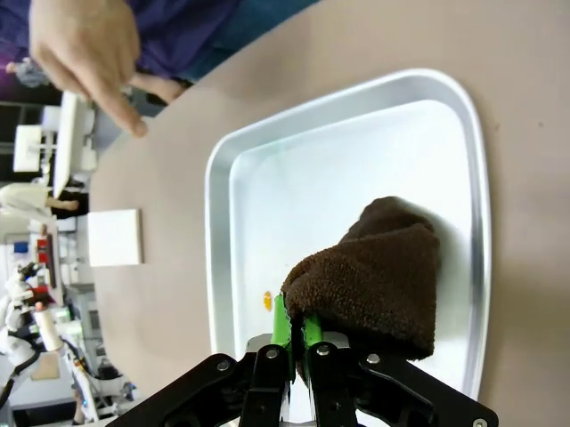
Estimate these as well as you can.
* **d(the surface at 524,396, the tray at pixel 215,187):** 370 millimetres
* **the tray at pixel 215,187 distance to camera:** 377 millimetres
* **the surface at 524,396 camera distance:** 160 millimetres
